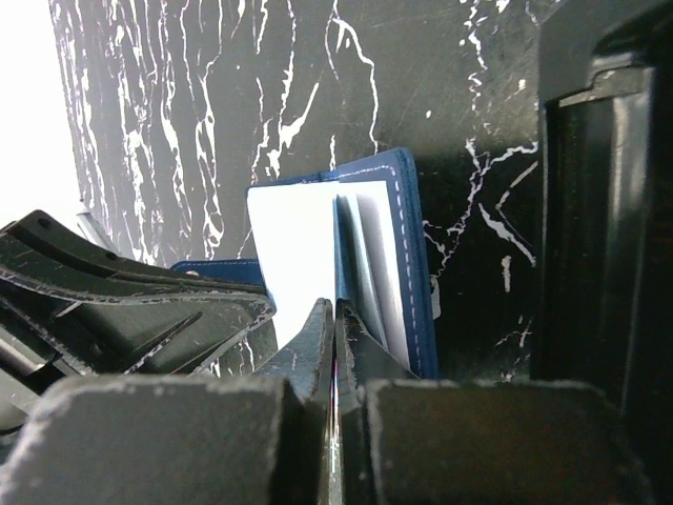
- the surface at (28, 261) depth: 0.17 metres
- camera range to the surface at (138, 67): 0.30 metres
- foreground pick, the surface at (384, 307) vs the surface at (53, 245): the surface at (384, 307)
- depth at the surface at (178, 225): 0.31 metres
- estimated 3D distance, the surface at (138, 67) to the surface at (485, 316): 0.30 metres
